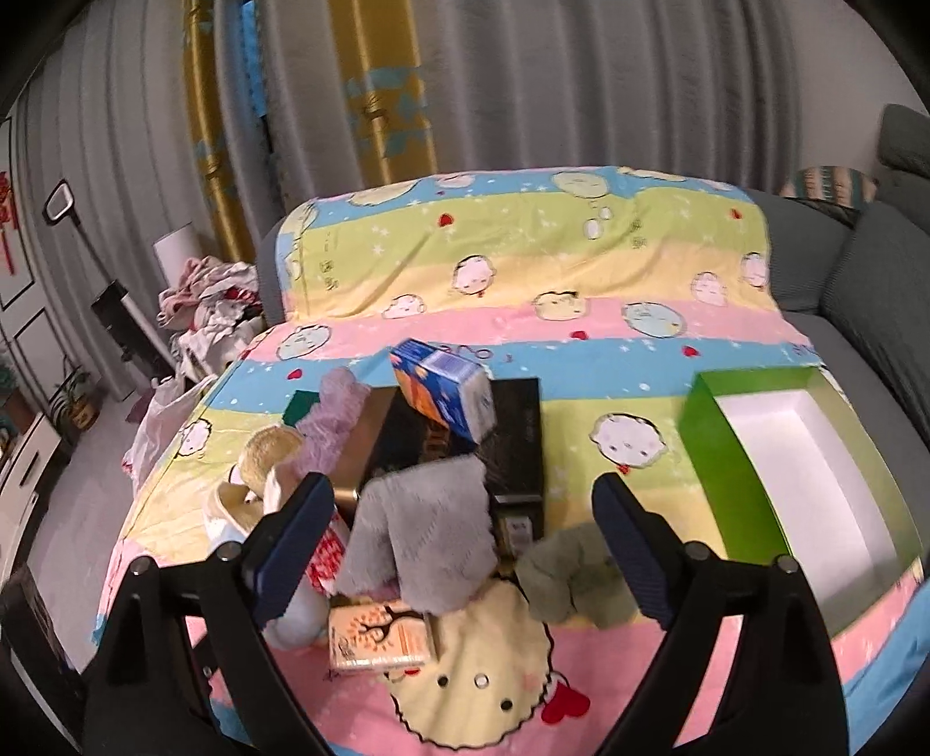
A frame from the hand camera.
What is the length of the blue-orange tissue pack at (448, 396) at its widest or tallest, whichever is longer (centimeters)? 8.3
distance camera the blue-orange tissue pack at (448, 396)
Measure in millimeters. 215
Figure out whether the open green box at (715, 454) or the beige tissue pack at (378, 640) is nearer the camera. beige tissue pack
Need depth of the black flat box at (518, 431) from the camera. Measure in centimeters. 23.7
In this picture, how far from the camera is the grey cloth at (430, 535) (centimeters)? 18.4
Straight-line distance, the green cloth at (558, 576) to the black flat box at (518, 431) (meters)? 0.102
